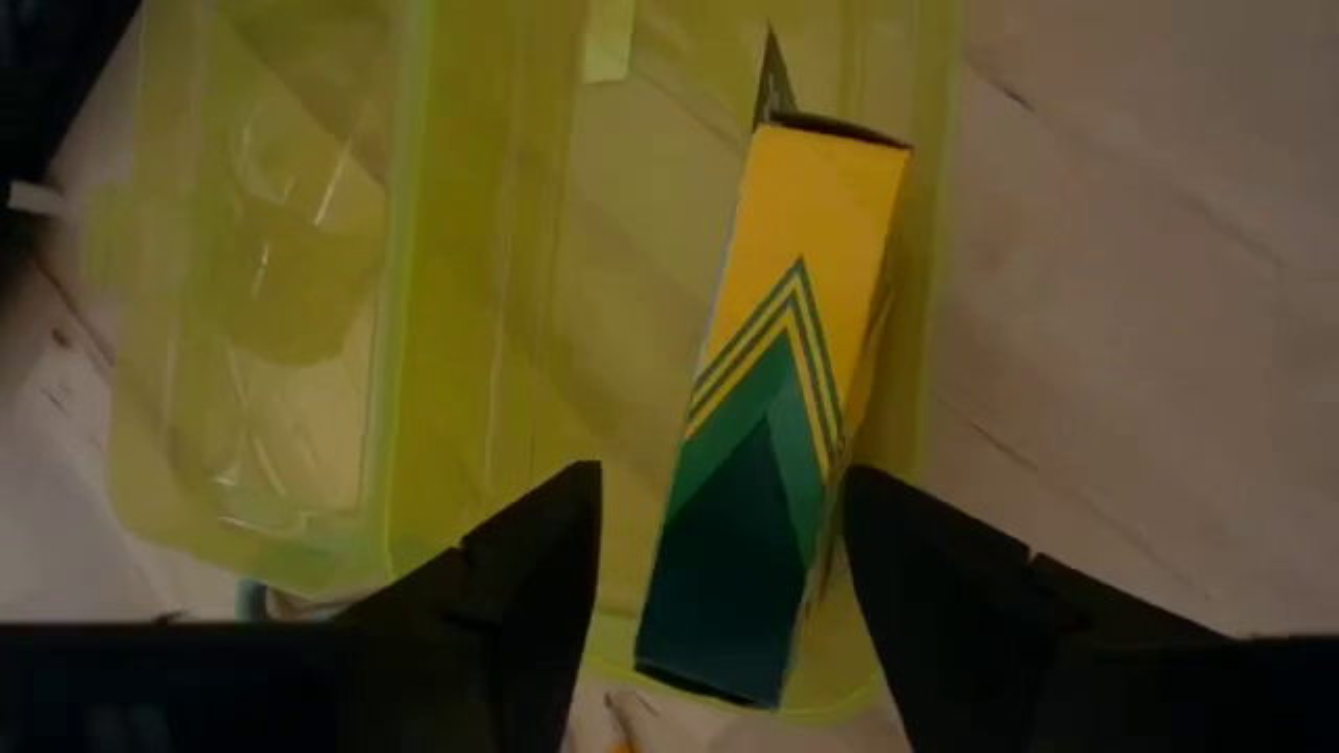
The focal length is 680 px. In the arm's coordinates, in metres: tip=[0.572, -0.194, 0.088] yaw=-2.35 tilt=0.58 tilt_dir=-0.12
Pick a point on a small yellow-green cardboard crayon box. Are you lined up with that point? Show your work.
Small yellow-green cardboard crayon box: at (783, 383)
Going straight down, the gripper lands at: (737, 502)
Gap right in the picture ≈ 0.011 m
Gap up in the picture ≈ 0.018 m
Picture right, in the arm's axes = (cos(yaw), sin(yaw)) = (cos(-2.35), sin(-2.35)) = (-0.703, -0.711)
Picture up, in the arm's axes = (-sin(yaw), cos(yaw)) = (0.711, -0.703)
Move = gap right × picture right + gap up × picture up = 0.011 × (-0.703, -0.711) + 0.018 × (0.711, -0.703) = (0.005, -0.020) m
New position = tip + move = (0.572, -0.194) + (0.005, -0.020) = (0.577, -0.214) m
Length of the move = √(0.005² + (-0.020)²) = 0.021 m
Lined up (within 0.02 m)? 0.021 ≥ 0.02, so no
